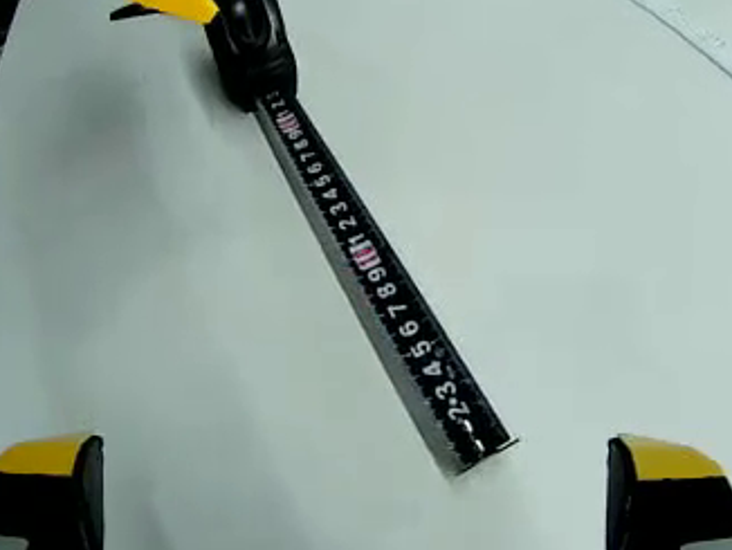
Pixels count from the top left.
Say the depth of the spot at column 517, row 232. I need it in centimeters. Round it.

22 centimetres.

Could you work out the distance between the spot at column 418, row 295 and the spot at column 385, row 335 (centimeters)? Round it.

2 centimetres.

Find the distance between the tape measure at column 250, row 32 and the camera. I need it in centimeters. Round it. If something is missing from the image, reply 'null'.

24 centimetres.

